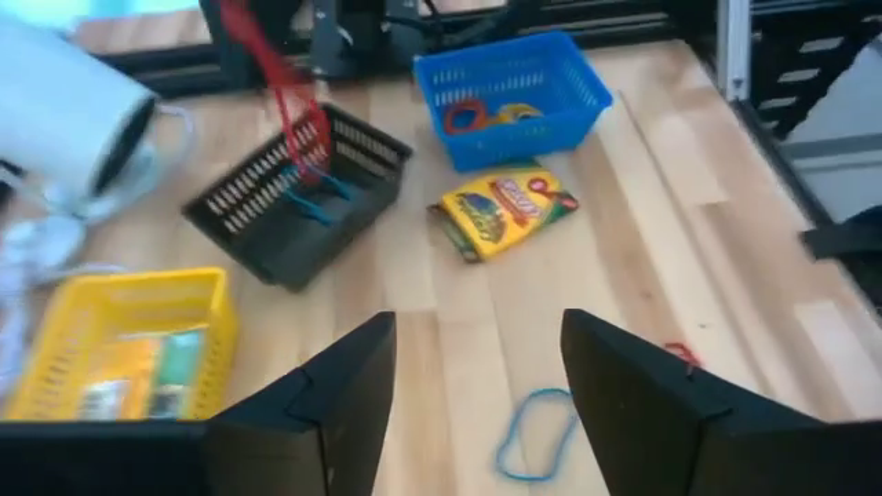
(1) Length of the yellow crayon box near column 503, row 205 (longest side)?
(A) 108 millimetres (B) 232 millimetres
Solution: (A)
